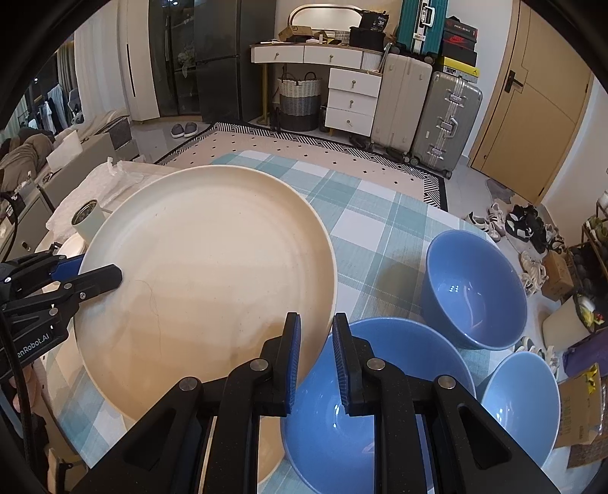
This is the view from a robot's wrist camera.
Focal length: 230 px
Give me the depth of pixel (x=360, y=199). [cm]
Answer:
~45.9 cm
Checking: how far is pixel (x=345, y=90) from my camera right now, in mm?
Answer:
~1342 mm
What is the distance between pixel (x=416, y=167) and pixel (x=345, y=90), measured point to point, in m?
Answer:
~0.787 m
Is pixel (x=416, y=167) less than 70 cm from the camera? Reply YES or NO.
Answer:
NO
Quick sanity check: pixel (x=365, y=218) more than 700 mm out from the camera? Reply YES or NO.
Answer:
NO
